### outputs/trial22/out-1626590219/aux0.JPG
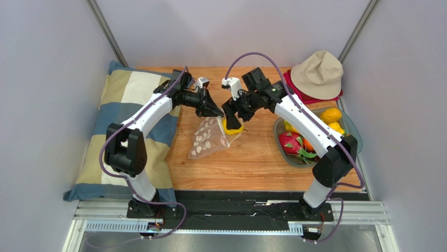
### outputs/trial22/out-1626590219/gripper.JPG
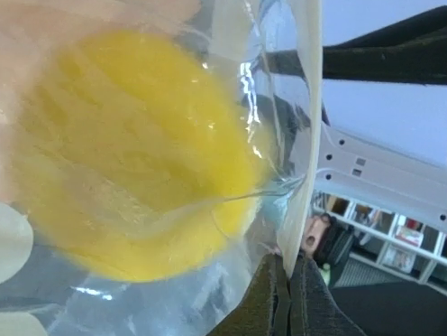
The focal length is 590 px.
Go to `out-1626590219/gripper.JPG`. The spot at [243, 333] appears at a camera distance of 0.091 metres.
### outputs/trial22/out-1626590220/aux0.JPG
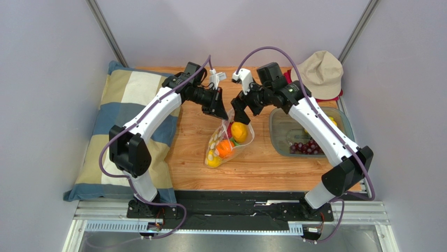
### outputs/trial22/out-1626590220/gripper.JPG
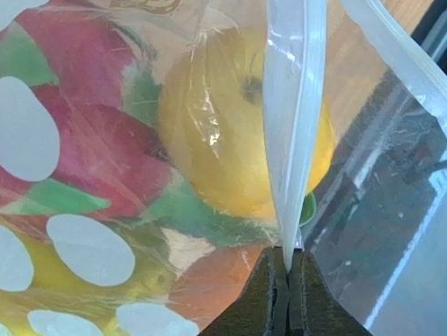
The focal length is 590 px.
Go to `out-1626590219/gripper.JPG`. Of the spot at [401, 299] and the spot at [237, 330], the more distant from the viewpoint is the spot at [401, 299].
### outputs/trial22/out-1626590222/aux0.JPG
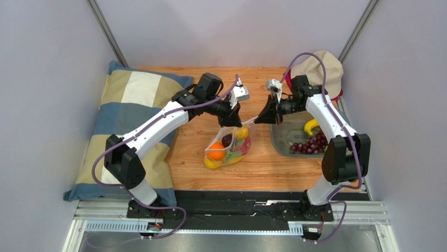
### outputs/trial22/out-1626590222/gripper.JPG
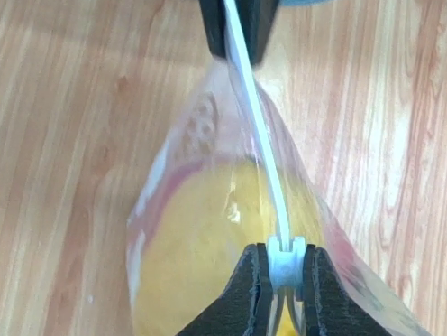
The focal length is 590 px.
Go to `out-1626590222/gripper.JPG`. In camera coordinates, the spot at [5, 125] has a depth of 0.368 metres.
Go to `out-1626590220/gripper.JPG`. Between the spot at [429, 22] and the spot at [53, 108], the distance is 0.453 metres.
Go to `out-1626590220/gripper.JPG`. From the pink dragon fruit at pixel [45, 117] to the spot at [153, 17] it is 0.043 metres.
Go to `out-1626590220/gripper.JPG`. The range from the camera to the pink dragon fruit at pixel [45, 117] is 0.177 metres.
